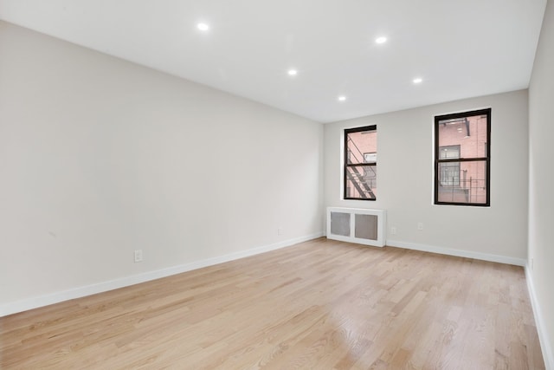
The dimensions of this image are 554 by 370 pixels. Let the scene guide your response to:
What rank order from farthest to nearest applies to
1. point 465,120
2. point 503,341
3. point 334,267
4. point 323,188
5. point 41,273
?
point 323,188
point 465,120
point 334,267
point 41,273
point 503,341

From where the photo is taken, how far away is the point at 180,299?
267cm

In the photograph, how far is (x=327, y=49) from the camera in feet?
9.02

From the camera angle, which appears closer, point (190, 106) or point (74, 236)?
point (74, 236)

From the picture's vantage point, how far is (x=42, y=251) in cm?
247

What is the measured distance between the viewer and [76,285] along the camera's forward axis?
2.65 metres

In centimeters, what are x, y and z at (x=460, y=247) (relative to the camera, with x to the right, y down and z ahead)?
(292, 99, 429)

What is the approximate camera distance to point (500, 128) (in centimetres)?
397

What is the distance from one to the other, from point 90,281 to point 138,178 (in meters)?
1.14

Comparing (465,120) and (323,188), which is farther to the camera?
(323,188)

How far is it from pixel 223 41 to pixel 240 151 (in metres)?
1.83

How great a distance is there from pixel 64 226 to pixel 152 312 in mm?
1205

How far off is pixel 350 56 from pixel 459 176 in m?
3.00

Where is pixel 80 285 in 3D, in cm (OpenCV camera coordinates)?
(-194, 100, 268)

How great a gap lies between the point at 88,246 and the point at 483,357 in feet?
11.3

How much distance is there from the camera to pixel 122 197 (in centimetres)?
296

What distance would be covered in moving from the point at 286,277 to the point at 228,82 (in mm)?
2639

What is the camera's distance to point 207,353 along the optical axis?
1.83 meters

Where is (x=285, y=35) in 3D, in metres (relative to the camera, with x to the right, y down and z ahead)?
(0.08, -1.37, 2.49)

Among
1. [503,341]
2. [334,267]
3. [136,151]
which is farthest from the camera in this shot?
[334,267]

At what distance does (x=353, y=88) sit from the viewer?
3826 mm

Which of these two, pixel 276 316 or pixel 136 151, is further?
pixel 136 151

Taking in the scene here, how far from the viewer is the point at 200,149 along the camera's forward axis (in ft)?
12.1
